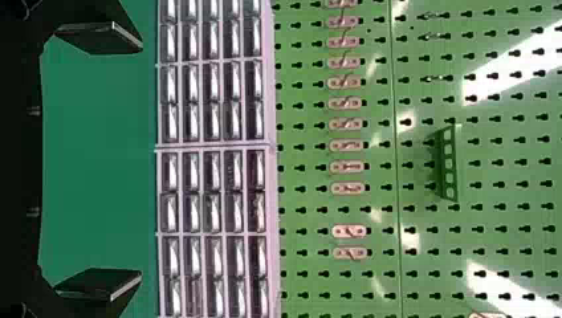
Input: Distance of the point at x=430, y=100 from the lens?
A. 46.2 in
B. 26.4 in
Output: B
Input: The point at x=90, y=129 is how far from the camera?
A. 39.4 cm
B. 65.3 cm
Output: A
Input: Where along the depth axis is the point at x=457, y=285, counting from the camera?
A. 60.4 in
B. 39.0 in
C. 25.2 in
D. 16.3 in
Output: C
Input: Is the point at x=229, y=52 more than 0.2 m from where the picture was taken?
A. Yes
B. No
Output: A
